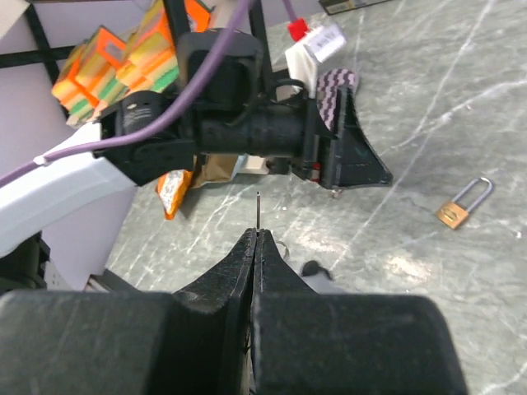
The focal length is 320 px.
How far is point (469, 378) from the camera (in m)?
0.339
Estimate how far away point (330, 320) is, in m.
0.032
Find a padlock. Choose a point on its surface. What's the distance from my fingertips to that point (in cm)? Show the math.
Where the fingertips would meet: pixel (257, 236), depth ≈ 14.9 cm
Padlock: pixel (453, 214), depth ≈ 39.8 cm
Ahead = object depth - fingertip depth = 39.8 - 14.9 = 24.9 cm
Right of the fingertips ≈ 23.3 cm
Down from the fingertips ≈ 0.5 cm
Total distance = √(ahead² + right² + down²) = √(24.9² + 23.3² + 0.5²) = 34.1 cm
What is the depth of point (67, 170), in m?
0.288
